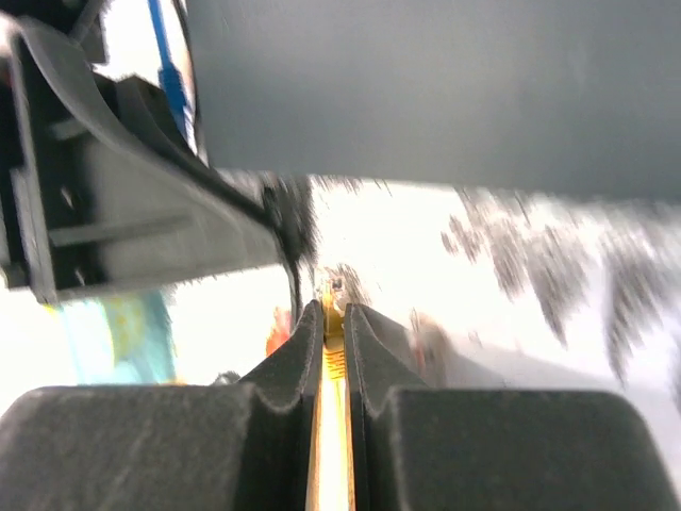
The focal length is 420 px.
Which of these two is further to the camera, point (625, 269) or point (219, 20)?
point (219, 20)

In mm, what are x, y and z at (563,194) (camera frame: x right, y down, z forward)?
(46, -14, 85)

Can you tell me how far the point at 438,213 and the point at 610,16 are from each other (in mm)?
54

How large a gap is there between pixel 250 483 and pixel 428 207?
9.0cm

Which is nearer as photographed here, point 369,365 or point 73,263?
point 369,365

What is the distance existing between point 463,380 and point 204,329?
227 mm

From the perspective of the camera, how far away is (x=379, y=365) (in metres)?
0.090

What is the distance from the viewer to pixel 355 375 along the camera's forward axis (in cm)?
8.5

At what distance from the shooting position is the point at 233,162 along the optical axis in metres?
0.199

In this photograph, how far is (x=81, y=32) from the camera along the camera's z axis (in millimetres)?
195

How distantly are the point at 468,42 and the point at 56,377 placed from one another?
45.0 centimetres

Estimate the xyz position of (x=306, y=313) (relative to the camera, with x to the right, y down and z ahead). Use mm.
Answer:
(-11, 17, 133)

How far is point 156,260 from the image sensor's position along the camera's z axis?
15.0cm

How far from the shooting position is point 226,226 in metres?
0.146

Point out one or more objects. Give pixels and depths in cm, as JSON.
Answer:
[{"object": "yellow plug", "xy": [335, 357], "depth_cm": 13.8}]

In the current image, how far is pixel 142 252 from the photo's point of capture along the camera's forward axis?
0.150 m

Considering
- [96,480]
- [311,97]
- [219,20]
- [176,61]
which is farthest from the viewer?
[176,61]

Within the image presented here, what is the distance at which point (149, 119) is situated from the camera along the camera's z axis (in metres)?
0.181
